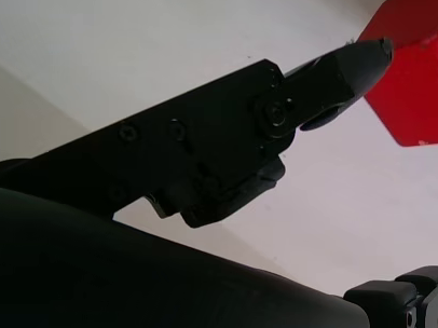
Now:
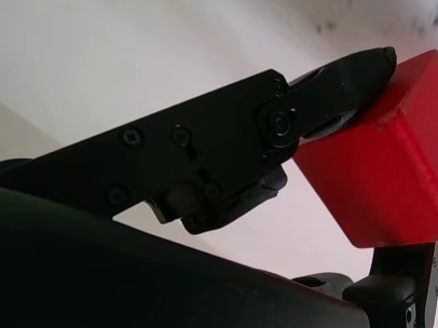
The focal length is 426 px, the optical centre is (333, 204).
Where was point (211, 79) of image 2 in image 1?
[238, 49]
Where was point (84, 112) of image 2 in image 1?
[112, 94]
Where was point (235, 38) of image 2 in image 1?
[263, 5]
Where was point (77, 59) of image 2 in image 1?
[109, 39]
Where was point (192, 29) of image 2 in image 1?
out of view
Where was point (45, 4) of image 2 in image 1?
out of view
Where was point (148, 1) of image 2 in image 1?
out of view
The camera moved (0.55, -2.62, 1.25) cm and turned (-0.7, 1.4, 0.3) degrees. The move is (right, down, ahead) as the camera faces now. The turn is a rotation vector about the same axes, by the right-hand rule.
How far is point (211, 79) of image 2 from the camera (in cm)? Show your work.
Same point in image 1: (238, 49)
Lens distortion: small
With the camera's turn undone = (238, 49) rotated by (0.7, -1.4, -0.3) degrees = (226, 43)
Shift in y = 43 - 79 = -36 px
Pixels from centre = 43 - 204 = -161 px
Depth = (focal length * move down - pixels from centre * move ahead) / shift = (426 * (-2.62) - (-161) * 1.25) / (-36) = (-1116.12 - (-201.25)) / (-36) = -914.87 / (-36) = 25.4 cm
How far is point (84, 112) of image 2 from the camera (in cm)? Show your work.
Same point in image 1: (112, 94)
Lens distortion: small
With the camera's turn undone = (112, 94) rotated by (0.7, -1.4, -0.3) degrees = (97, 88)
Shift in y = 88 - 112 = -24 px
Pixels from centre = 88 - 204 = -116 px
Depth = (focal length * move down - pixels from centre * move ahead) / shift = (426 * (-2.62) - (-116) * 1.25) / (-24) = (-1116.12 - (-145)) / (-24) = -971.12 / (-24) = 40.5 cm
